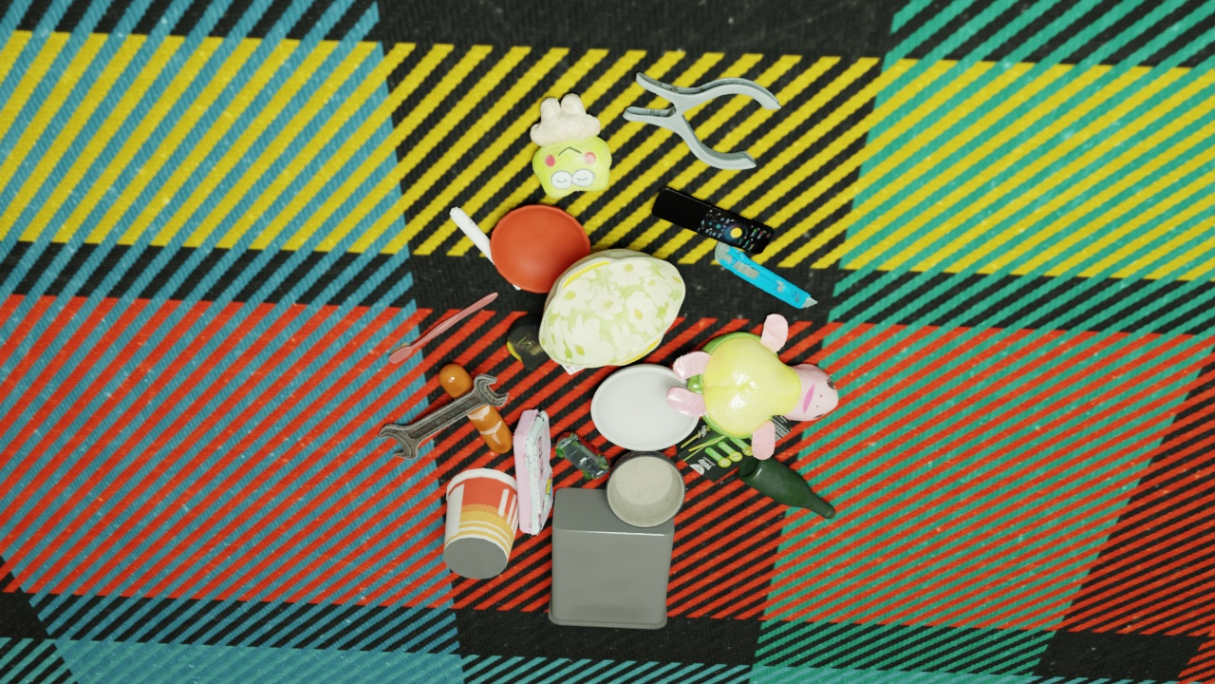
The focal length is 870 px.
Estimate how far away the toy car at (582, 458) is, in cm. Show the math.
Edges: (558, 438), (604, 474)
Physical size across the view ≈ 8.5 cm
Apparent size = √((604 - 558)² + (474 - 438)²) = 58 px
Distance from the camera = focal length × physical size / apparent size = 870 × 8.5 / 58 = 127.5 cm
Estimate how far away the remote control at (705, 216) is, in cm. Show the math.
Edges: (656, 197), (768, 243)
Physical size across the view ≈ 14.6 cm
Apparent size = √((768 - 656)² + (243 - 197)²) = 121 px
Distance from the camera = focal length × physical size / apparent size = 870 × 14.6 / 121 = 105.0 cm
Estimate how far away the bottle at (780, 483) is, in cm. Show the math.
Edges: (743, 460), (835, 514)
Physical size across the view ≈ 15.9 cm
Apparent size = √((835 - 743)² + (514 - 460)²) = 107 px
Distance from the camera = focal length × physical size / apparent size = 870 × 15.9 / 107 = 129.3 cm
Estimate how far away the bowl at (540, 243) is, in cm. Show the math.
Edges: (503, 278), (570, 214)
Physical size across the view ≈ 11.3 cm
Apparent size = √((570 - 503)² + (278 - 214)²) = 93 px
Distance from the camera = focal length × physical size / apparent size = 870 × 11.3 / 93 = 105.7 cm
